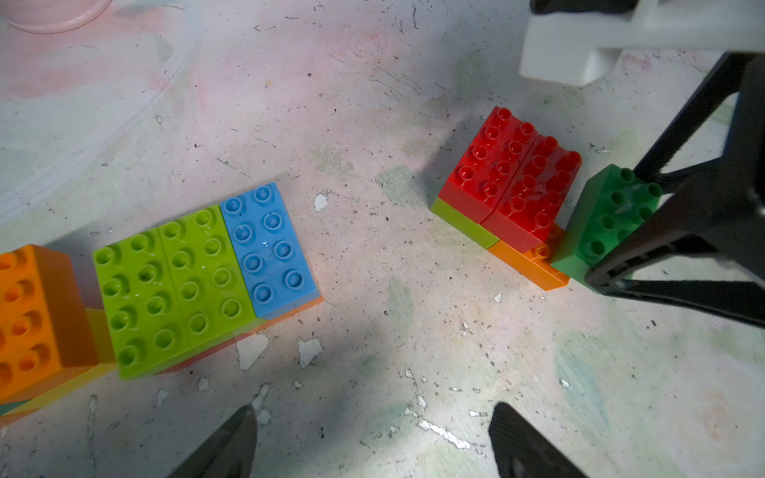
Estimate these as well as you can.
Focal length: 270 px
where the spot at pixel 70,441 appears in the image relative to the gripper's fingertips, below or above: below
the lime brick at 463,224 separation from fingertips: 0.125 m
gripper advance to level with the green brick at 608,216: 0.072 m
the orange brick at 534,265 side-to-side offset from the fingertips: right: 0.101 m
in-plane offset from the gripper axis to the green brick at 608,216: right: 0.123 m, up: 0.042 m
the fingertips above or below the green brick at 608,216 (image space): below
